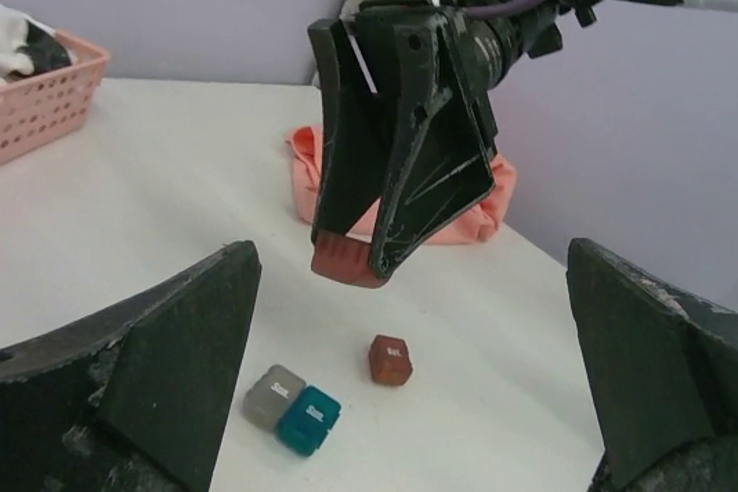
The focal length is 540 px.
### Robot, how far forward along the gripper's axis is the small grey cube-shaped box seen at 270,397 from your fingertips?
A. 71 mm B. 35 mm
B. 35 mm

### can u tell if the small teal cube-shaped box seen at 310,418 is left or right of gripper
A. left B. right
A. left

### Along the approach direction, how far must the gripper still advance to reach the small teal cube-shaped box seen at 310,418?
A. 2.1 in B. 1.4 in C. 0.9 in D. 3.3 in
C. 0.9 in

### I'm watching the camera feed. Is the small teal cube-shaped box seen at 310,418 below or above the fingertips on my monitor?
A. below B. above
A. below

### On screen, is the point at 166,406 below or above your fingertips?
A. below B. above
A. below

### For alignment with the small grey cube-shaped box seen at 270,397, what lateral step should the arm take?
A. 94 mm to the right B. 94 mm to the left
B. 94 mm to the left

